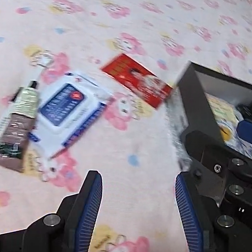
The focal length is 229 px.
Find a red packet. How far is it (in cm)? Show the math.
Pixel: (138, 82)
Endpoints: (111, 60), (165, 99)
Apparent size = sqrt((165 - 111)^2 + (99 - 60)^2) = 67 px
Physical size ≈ 14.1 cm
Distance = focal length * physical size / apparent size = 229 * 14.1 / 67 = 48.2 cm
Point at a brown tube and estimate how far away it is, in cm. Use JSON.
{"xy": [15, 133], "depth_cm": 29.0}
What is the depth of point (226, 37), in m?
0.770
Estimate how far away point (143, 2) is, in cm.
72.3
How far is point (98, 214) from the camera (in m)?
0.290
